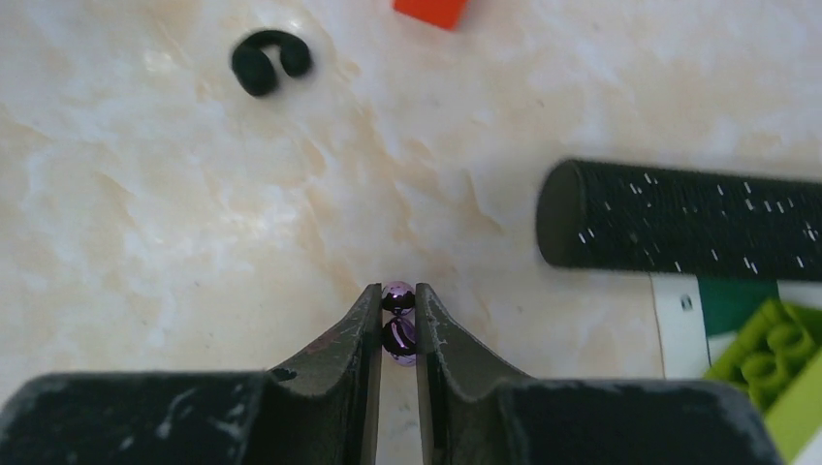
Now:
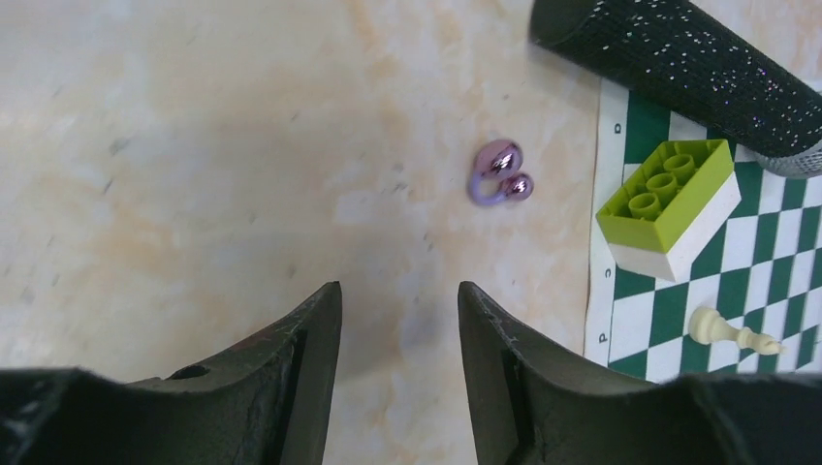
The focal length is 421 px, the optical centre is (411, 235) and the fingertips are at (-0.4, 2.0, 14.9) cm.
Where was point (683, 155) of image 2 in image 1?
[797, 327]
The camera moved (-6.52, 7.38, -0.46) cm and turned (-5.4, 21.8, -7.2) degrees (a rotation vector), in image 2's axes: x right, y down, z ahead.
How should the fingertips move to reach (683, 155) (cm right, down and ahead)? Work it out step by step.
Match in image 1: (797, 327)
Lens distortion: small
With the camera's turn undone = (797, 327) rotated by (5.4, -21.8, 7.2) degrees = (559, 299)
Disparity in y = 299 - 155 = 144 px
Pixels from centre = 299 - 235 = 64 px
Depth = (focal length * move down - pixels from centre * move ahead) / disparity = (421 * 7.38 - 64 * (-0.46)) / 144 = (3106.98 - (-29.44)) / 144 = 3136.42 / 144 = 21.8 cm
Right of the camera ≈ 14.3 cm
Down from the camera ≈ -4.2 cm
From the fingertips = (right, down, depth) - fingertips = (14.3, -4.2, 21.8) - (-0.4, 2.0, 14.9) = (14.7, -6.2, 6.9) cm
Would the fingertips close on that exact spot? no
